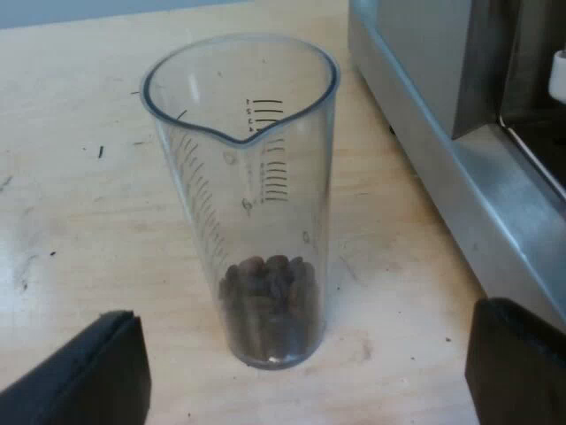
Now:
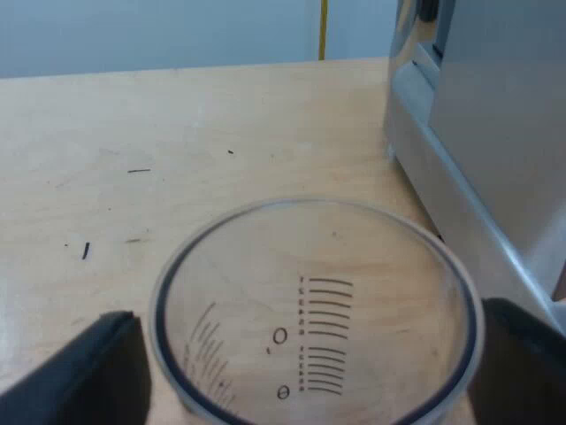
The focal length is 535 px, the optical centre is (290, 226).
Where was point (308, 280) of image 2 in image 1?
[252, 102]
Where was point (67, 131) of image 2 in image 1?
[77, 65]
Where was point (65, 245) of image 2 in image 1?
[84, 149]
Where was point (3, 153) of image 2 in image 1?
[24, 85]
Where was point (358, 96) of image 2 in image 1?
[330, 23]
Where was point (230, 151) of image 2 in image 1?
[217, 73]
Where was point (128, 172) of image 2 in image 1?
[131, 93]
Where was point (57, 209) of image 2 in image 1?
[74, 124]
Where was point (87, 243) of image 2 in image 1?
[101, 146]
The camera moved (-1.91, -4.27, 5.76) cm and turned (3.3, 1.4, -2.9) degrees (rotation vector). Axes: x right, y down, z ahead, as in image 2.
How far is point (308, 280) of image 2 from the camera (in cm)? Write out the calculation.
Match in image 1: (252, 102)
Lens distortion: small
With the camera's turn undone = (252, 102) rotated by (-3.3, -1.4, 2.9) degrees = (245, 132)
Parallax in y = 132 - 280 = -148 px
Pixels from centre = 132 - 226 = -94 px
Depth = (focal length * move down - pixels from centre * move ahead) / parallax = (535 * (-4.27) - (-94) * 5.76) / (-148) = (-2284.45 - (-541.44)) / (-148) = -1743.01 / (-148) = 11.8 cm
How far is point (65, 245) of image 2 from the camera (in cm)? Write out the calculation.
Match in image 1: (84, 149)
Lens distortion: small
With the camera's turn undone = (84, 149) rotated by (-3.3, -1.4, 2.9) degrees = (74, 169)
Parallax in y = 169 - 245 = -76 px
Pixels from centre = 169 - 226 = -57 px
Depth = (focal length * move down - pixels from centre * move ahead) / parallax = (535 * (-4.27) - (-57) * 5.76) / (-76) = (-2284.45 - (-328.32)) / (-76) = -1956.13 / (-76) = 25.7 cm
